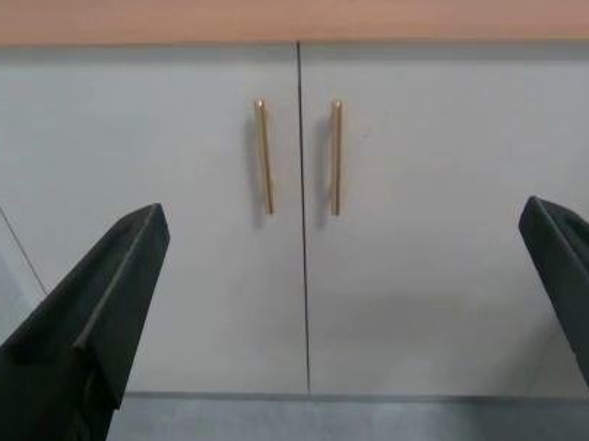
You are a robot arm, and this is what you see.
### Who is nearer to the camera, the surface at 167,28 or the surface at 24,231?
surface at 167,28

### How far away does the surface at 348,316 sit from the point where this was shot in mm? Just the number.
674

### From the viewpoint of this shot, is the surface at 407,53 under 200 mm away?
no

### Can you tell if the surface at 212,192 is closer to the camera than the surface at 360,397?
yes

